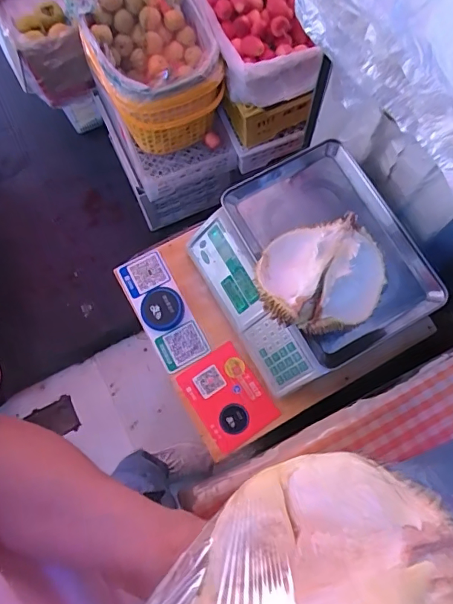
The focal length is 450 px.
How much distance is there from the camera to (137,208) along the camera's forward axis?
1.625 m

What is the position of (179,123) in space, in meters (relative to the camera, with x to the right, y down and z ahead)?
(-0.116, -0.445, 1.124)

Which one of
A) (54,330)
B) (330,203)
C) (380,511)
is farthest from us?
(54,330)

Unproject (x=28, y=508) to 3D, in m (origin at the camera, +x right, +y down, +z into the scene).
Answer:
(-0.148, 0.154, 0.347)

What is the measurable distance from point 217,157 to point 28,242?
67.8 cm

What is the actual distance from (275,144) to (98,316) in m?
0.761

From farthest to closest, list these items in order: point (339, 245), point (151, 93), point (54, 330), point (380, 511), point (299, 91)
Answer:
point (54, 330) → point (299, 91) → point (151, 93) → point (339, 245) → point (380, 511)

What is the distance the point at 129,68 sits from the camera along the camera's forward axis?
1153mm

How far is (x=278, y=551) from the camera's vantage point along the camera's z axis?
267 mm

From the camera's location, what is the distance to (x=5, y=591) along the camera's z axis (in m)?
0.317

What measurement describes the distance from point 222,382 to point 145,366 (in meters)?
0.727

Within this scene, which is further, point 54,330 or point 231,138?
point 54,330

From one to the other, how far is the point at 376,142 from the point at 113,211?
1.087 meters

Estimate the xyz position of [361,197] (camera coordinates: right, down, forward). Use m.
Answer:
(0.234, -0.182, 0.776)

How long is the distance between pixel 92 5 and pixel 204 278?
78.1cm

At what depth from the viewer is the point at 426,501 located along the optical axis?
263 mm

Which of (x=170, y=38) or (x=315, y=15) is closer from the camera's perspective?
(x=315, y=15)

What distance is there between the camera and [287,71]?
3.495 feet

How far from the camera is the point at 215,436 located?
2.595 feet

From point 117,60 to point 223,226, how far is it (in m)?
0.619

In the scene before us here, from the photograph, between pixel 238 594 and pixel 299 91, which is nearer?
pixel 238 594

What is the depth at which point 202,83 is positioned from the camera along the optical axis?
103.7 cm

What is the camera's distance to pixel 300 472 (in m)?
0.284
